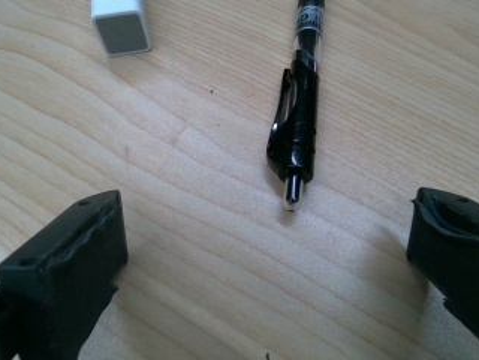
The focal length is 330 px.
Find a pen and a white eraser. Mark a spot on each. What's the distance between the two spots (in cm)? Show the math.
Pen: pixel (292, 138), depth ≈ 11.0 cm
White eraser: pixel (117, 15), depth ≈ 12.4 cm
Offset in the image plane ≈ 8.1 cm
Depth offset = 12.4 - 11.0 = 1.4 cm
Distance = sqrt(offset in the image plane^2 + depth offset^2) = sqrt(8.1^2 + 1.4^2) = 8.2 cm
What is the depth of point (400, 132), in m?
0.122
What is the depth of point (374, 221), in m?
0.105
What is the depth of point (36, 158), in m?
0.116
